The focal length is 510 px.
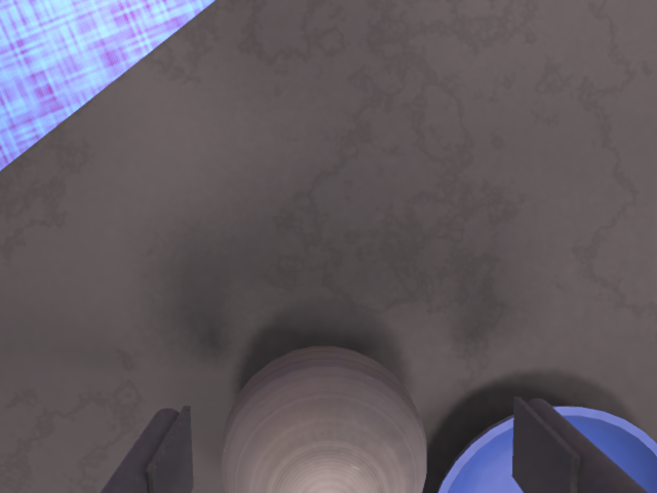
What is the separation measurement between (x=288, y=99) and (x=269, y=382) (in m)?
0.10

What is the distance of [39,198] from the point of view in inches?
7.21

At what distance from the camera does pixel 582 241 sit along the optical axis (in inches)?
7.65

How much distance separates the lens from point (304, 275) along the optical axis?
19.0 cm

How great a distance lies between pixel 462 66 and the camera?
18.6 centimetres

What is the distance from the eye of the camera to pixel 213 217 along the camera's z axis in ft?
0.61

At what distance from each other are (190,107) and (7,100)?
66 millimetres

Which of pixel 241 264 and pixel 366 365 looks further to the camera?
pixel 241 264

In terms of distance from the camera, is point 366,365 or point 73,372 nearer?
point 366,365

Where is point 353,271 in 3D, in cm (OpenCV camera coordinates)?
(0.9, 0.9, 19.1)

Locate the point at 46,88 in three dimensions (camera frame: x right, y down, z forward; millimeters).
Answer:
(-102, -57, 182)

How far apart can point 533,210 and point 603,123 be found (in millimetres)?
41

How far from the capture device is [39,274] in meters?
0.18

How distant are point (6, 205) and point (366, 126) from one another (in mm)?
134

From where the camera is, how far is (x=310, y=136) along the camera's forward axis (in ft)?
0.61

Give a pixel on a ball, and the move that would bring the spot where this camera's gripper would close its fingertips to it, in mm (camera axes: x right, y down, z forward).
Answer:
(323, 428), offset (-8, -2, 4)

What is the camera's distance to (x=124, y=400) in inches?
7.51
